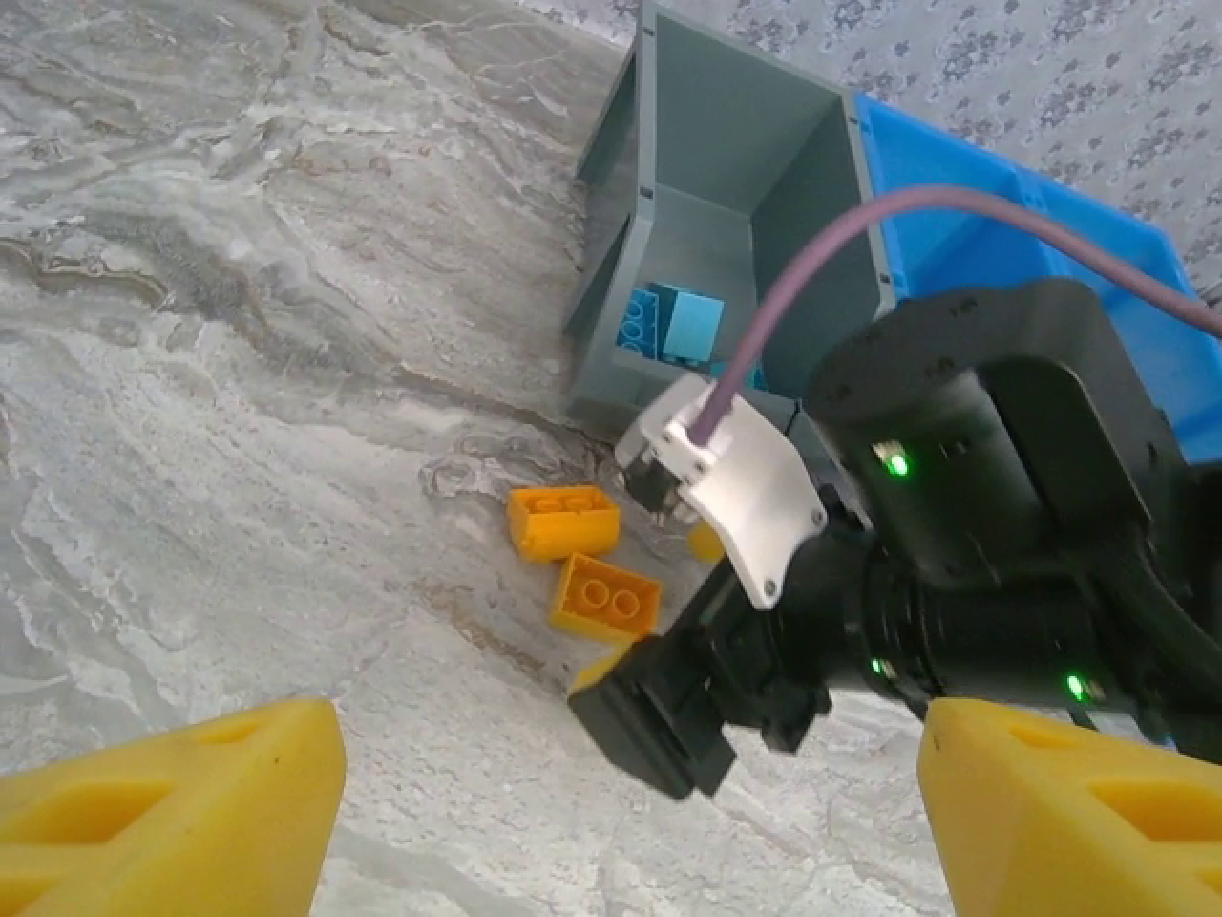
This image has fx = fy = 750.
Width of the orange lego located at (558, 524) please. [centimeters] About 5.2 centimeters.
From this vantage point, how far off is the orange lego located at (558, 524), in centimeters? About 35.3 centimeters.
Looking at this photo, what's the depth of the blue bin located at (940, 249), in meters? About 0.593 meters.
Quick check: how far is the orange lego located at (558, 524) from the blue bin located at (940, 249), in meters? About 0.421 meters.
